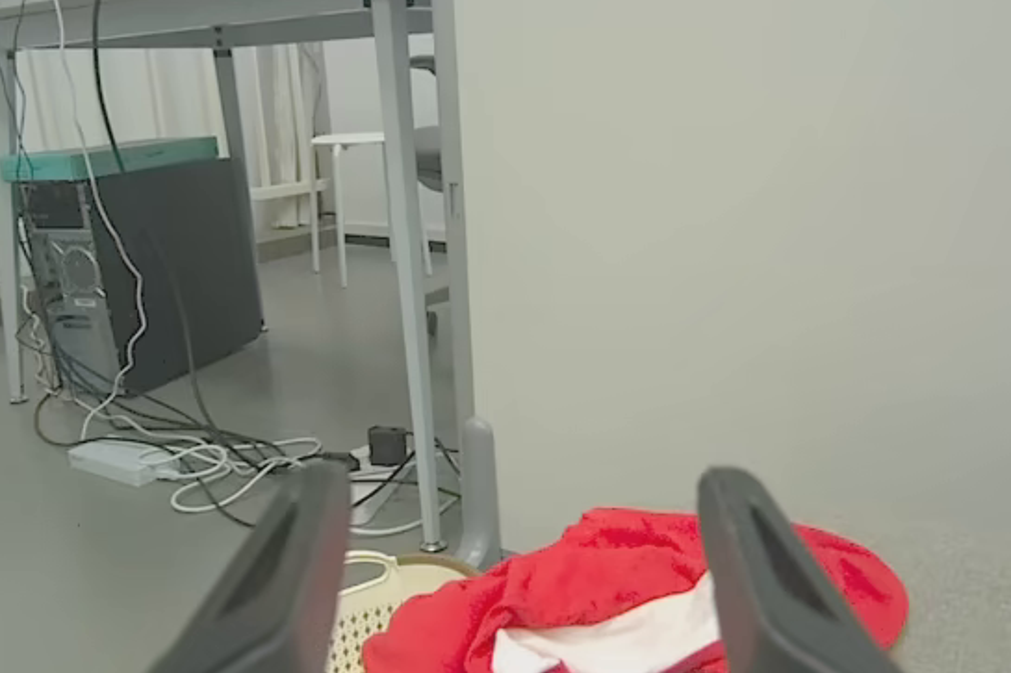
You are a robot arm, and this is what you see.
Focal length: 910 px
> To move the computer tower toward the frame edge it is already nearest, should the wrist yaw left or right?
right
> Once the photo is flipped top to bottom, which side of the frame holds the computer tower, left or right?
left
